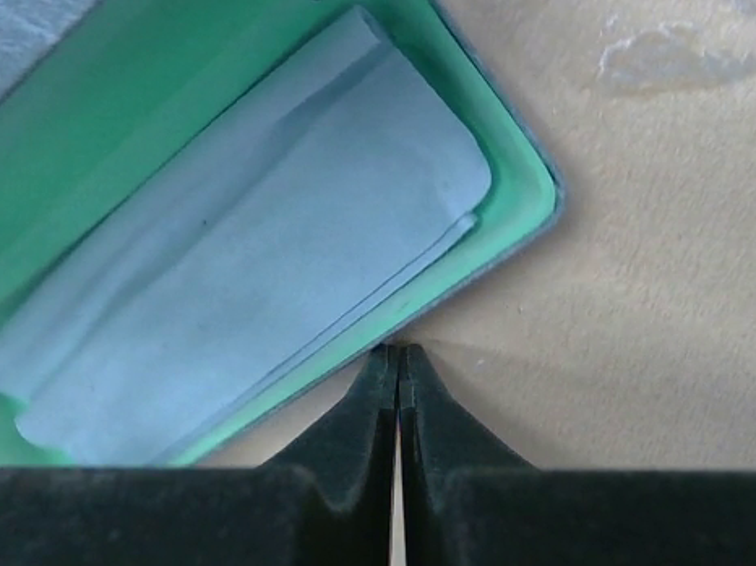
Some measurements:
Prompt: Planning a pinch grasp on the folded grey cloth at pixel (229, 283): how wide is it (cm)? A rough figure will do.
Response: Approx. 5 centimeters

